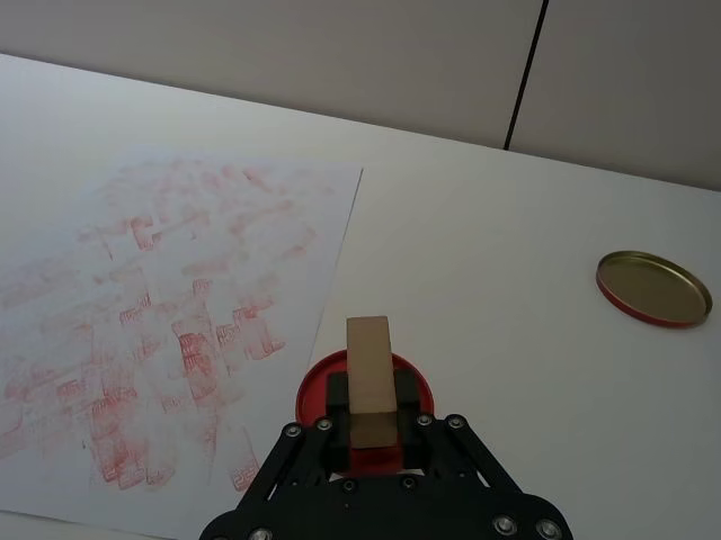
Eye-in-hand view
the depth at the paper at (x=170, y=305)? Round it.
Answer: 0.26 m
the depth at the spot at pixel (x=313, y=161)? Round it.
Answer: 0.39 m
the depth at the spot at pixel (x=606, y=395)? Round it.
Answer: 0.23 m
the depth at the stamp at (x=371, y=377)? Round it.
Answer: 0.16 m
